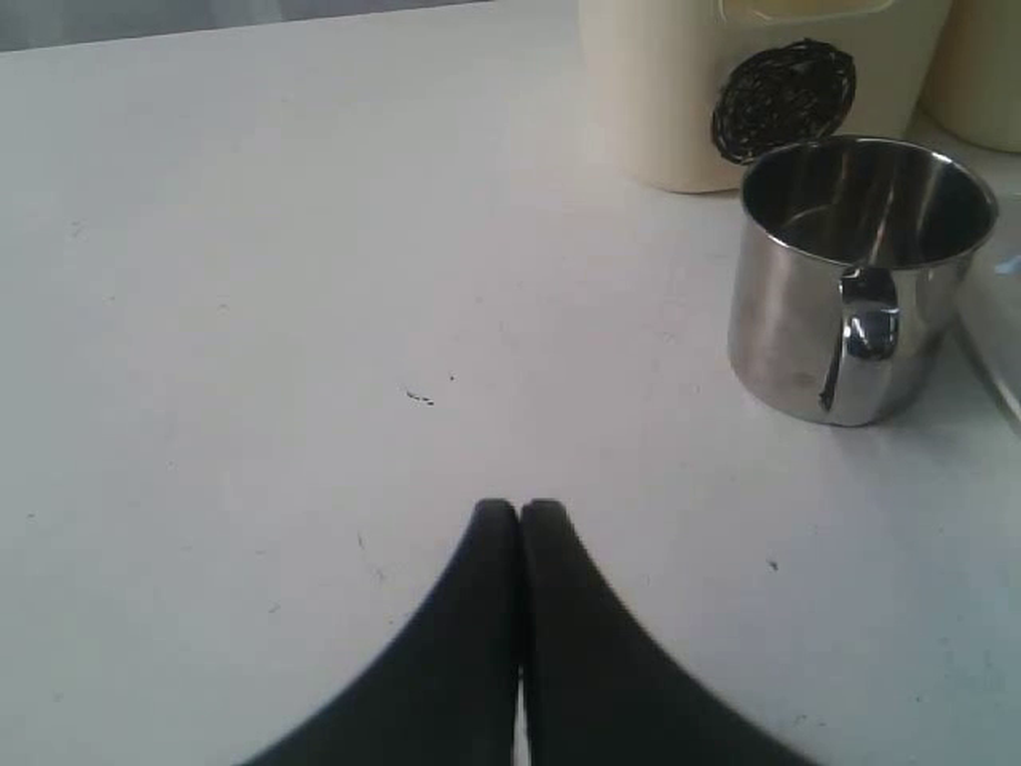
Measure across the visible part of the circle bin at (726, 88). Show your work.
Physical size ≈ 16.1 cm
Edge pixels: (594, 95), (916, 95)
Size in the image = 916 - 594 = 322 px
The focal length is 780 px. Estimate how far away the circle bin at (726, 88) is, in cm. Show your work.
Depth = focal length × physical size / size in the image = 780 × 16.1 / 322 = 39.0 cm
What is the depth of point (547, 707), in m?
0.068
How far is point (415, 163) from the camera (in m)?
0.485
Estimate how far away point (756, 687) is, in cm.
23.4
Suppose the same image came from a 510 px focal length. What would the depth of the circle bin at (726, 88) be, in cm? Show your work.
Depth = focal length × physical size / size in the image = 510 × 16.1 / 322 = 25.5 cm
